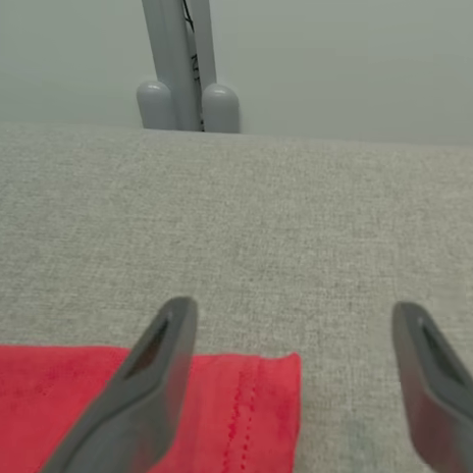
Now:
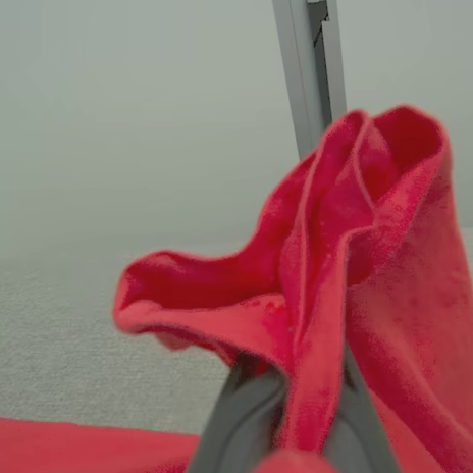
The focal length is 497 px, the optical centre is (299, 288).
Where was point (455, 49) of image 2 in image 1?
out of view
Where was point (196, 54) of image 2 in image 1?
out of view
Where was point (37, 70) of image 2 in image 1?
out of view
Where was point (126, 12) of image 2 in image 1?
out of view
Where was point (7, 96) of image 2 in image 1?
out of view
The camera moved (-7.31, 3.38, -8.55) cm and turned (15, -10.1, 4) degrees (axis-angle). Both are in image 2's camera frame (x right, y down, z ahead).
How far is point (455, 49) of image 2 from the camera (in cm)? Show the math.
Match in image 1: out of view, so can't triangulate
Estimated depth: about 51.9 cm
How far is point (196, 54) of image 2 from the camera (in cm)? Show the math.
Match in image 1: out of view, so can't triangulate
Estimated depth: about 57.0 cm
